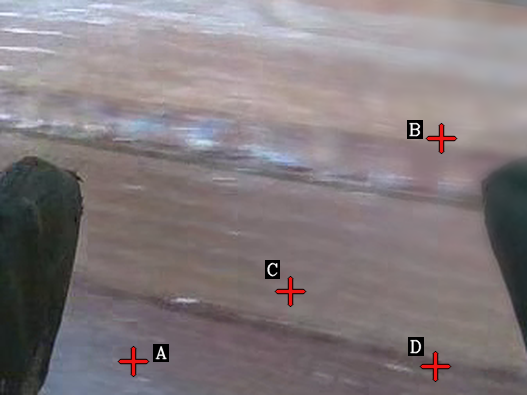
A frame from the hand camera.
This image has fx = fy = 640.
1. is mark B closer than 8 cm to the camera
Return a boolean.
False
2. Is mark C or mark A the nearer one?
Mark C
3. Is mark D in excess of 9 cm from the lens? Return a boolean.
True
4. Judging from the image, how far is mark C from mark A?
Roughly 10.0 cm
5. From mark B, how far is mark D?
Roughly 7.7 cm
